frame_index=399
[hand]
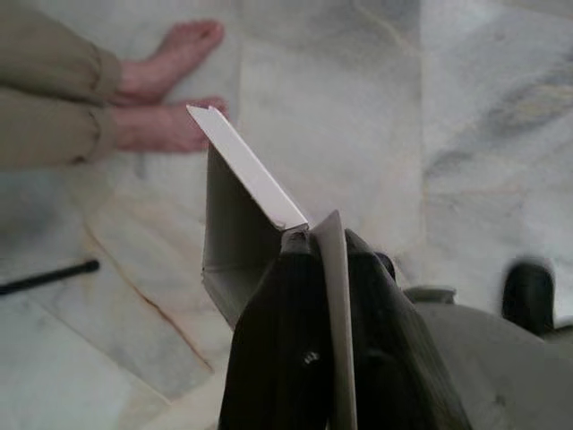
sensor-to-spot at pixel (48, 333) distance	814 millimeters
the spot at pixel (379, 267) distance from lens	71 millimeters
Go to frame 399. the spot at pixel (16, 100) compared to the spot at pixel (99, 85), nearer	the spot at pixel (16, 100)
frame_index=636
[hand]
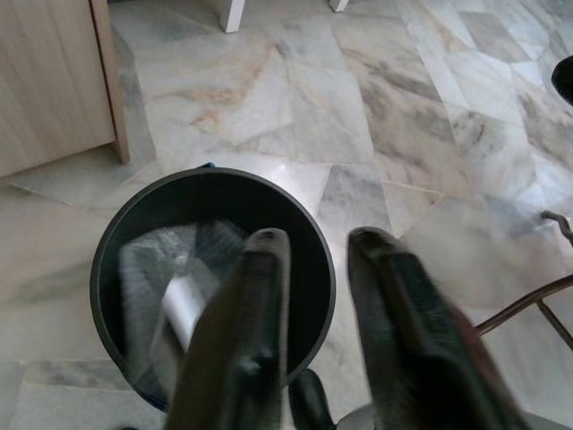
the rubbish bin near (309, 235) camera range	522 millimeters
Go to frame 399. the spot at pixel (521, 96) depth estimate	623 millimeters
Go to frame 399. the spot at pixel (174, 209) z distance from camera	730 millimeters
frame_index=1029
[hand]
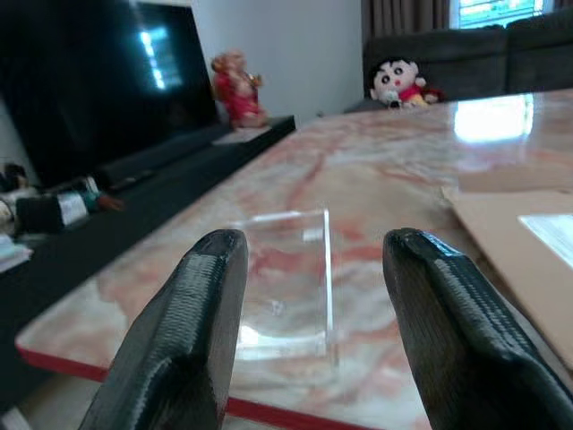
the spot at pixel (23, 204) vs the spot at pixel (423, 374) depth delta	926 millimeters
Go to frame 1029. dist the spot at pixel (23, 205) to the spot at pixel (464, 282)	1211 millimeters
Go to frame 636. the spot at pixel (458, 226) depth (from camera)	998 millimeters
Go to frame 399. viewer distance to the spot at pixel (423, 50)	649 millimeters
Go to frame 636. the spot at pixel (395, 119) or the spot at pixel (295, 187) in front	the spot at pixel (295, 187)
